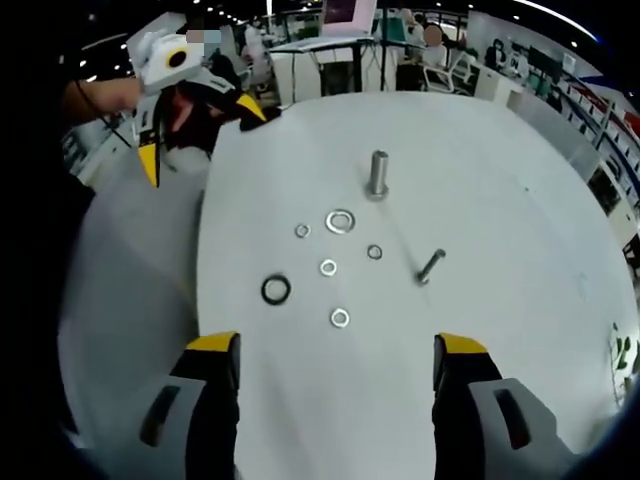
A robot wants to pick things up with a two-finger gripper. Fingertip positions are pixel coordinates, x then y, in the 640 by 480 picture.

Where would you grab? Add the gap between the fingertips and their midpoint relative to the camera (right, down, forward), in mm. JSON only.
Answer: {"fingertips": [[417, 265], [440, 271]], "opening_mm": 24, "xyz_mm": [95, 23, 182]}

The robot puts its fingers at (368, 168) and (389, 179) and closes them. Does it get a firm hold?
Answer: Yes

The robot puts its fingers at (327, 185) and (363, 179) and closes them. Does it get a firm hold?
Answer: No

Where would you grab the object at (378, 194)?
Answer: [[361, 172], [394, 177]]

